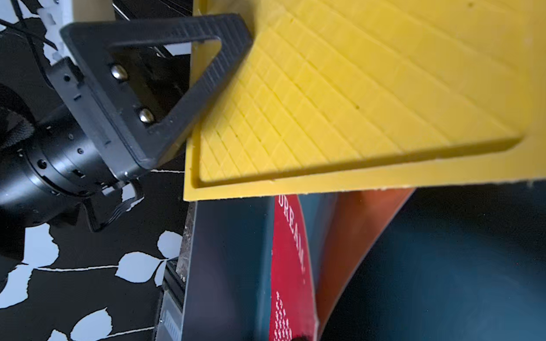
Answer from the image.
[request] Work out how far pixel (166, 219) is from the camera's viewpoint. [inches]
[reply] 28.5in.
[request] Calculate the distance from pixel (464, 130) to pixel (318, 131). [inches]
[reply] 2.0in.
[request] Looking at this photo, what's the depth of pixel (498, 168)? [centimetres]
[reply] 5.6cm.
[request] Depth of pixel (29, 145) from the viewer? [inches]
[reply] 7.5in.
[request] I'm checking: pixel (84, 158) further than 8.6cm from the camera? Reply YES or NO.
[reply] YES.
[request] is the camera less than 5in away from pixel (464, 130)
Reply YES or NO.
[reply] YES.
